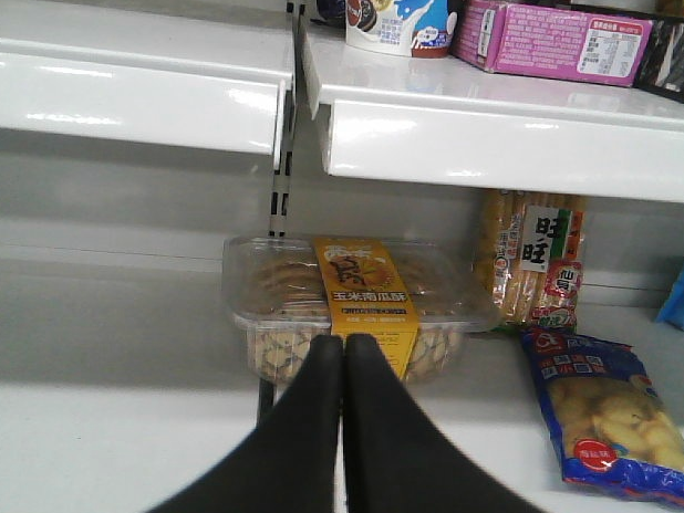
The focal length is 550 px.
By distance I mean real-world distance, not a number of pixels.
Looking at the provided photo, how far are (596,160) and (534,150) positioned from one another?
1.05 inches

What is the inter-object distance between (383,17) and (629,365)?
1.333 feet

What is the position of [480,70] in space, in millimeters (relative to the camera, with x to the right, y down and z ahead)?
(78, -105, 304)

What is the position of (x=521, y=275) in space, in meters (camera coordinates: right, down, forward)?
(0.194, 0.021, 0.590)

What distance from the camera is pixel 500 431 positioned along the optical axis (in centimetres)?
47.8

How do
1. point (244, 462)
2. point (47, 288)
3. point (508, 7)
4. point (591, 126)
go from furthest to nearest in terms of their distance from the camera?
1. point (47, 288)
2. point (508, 7)
3. point (591, 126)
4. point (244, 462)

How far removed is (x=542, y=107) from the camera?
0.719 feet

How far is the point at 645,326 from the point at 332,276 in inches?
16.59

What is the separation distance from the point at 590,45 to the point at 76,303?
0.524 m

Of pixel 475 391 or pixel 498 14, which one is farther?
pixel 475 391

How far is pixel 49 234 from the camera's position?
0.618 metres

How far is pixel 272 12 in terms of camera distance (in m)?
0.508

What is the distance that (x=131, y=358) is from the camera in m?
0.508

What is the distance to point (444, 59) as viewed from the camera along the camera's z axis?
332 mm

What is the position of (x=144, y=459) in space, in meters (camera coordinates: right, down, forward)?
(-0.146, 0.150, 0.412)

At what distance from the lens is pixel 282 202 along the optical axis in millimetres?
620

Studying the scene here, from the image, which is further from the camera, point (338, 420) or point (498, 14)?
point (498, 14)

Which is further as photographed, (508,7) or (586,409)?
(586,409)

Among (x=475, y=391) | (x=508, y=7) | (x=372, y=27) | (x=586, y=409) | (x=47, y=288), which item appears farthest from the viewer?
(x=47, y=288)

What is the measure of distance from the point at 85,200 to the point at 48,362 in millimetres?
192

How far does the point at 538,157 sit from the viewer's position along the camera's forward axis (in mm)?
216

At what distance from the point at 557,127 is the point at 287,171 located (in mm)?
417

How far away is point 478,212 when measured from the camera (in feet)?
2.074
